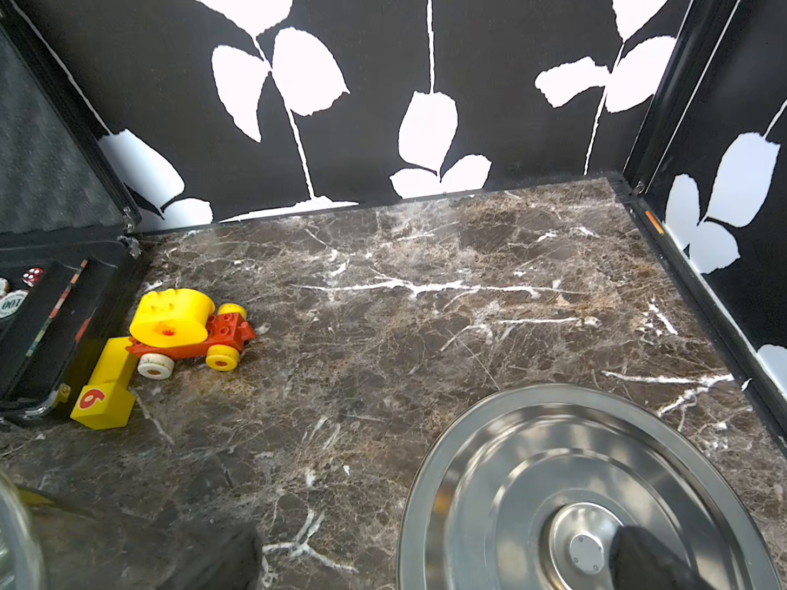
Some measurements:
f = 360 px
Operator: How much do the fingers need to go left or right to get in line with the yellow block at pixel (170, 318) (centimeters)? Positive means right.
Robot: -23
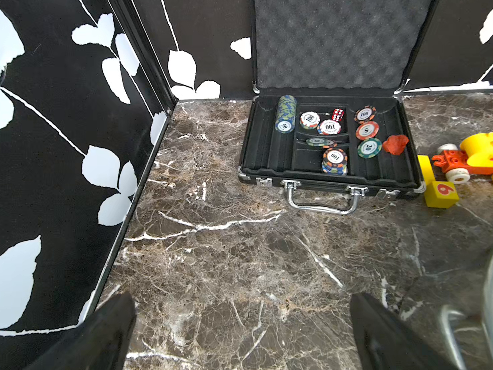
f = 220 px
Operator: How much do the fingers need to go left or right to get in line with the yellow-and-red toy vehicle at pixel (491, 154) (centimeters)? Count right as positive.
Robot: 37
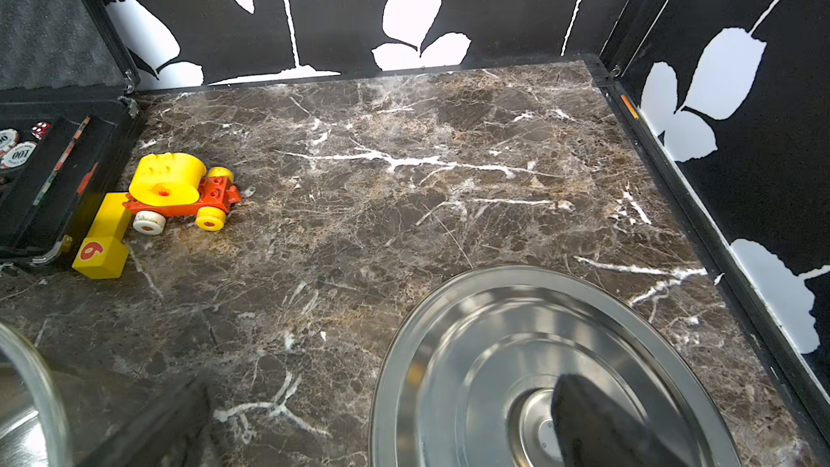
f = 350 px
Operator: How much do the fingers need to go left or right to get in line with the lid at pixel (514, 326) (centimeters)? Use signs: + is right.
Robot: 12
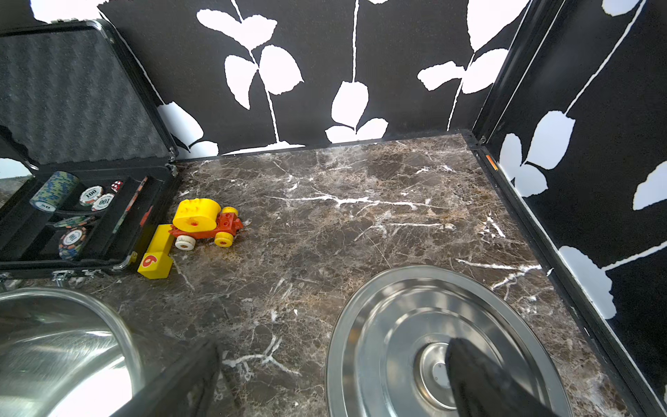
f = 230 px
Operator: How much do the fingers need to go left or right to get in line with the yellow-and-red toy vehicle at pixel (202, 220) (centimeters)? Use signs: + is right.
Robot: -20
